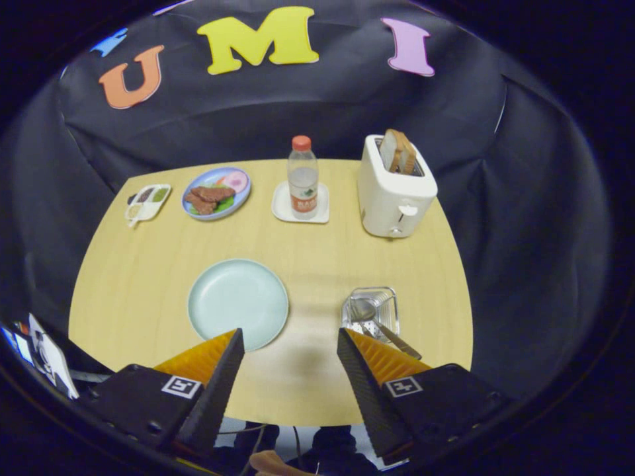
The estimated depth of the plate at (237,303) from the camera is 37.6 centimetres.
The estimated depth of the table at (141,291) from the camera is 36.2 centimetres.
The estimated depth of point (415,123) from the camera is 58.2 centimetres.
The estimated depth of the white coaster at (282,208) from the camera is 51.8 centimetres.
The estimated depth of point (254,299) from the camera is 38.3 centimetres.
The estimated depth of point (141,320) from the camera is 32.1 centimetres.
